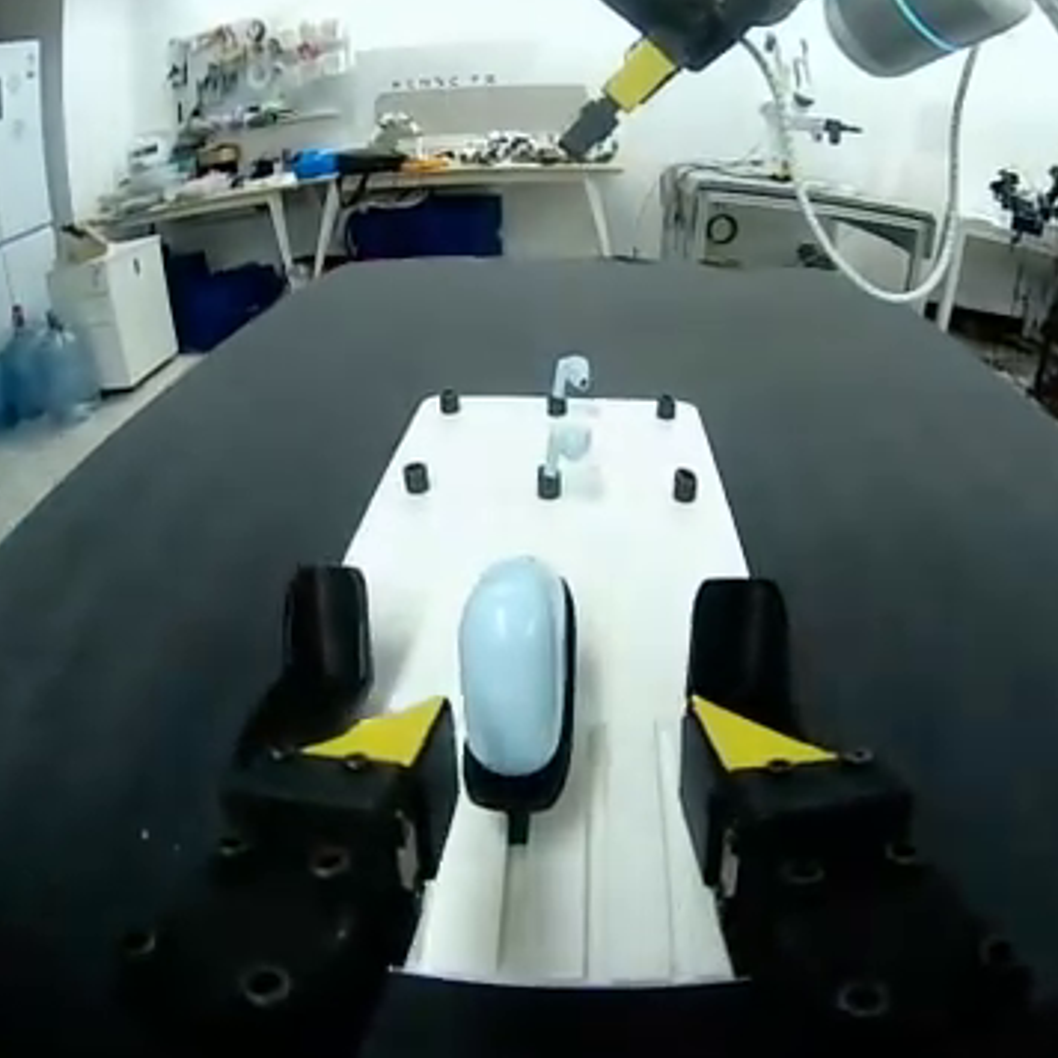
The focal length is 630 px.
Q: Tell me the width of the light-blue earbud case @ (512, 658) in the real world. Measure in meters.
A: 0.023 m
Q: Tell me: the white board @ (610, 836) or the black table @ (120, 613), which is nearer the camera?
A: the white board
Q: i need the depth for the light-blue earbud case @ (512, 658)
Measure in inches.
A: 5.3 in
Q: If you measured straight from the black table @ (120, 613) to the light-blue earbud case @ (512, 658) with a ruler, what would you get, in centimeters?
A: 19.6 cm
